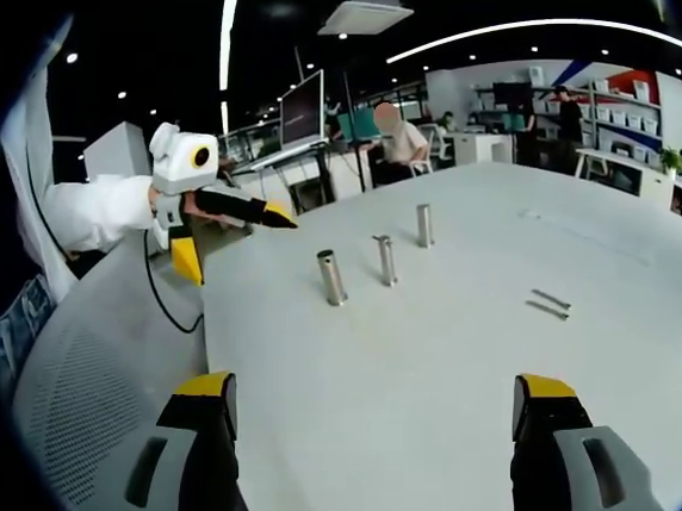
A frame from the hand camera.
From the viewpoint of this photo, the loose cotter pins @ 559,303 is 19.6 cm away.
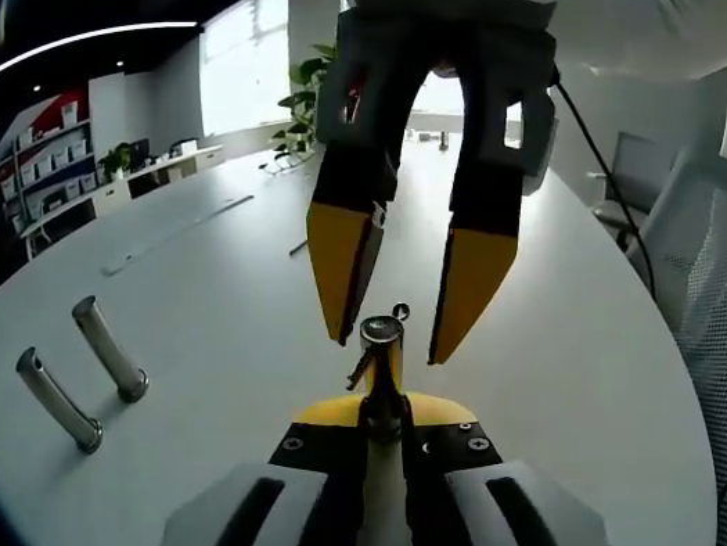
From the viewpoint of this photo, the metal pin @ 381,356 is 9.3 cm away.
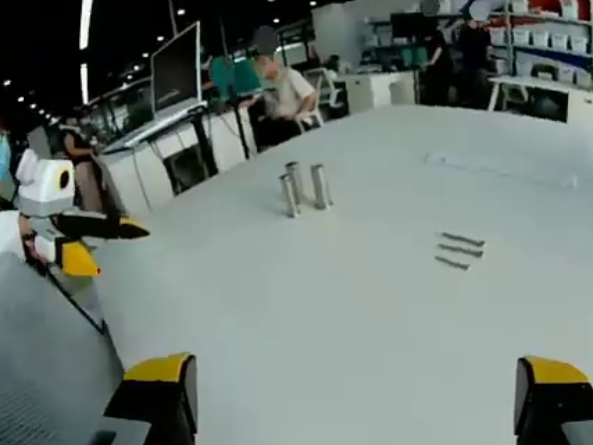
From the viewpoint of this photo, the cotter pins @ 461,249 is 26.0 cm away.
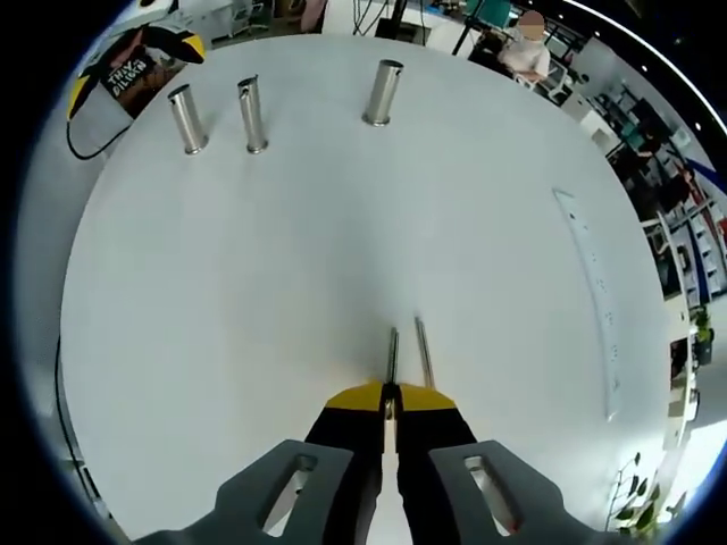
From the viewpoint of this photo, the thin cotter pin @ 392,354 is 12.8 cm away.
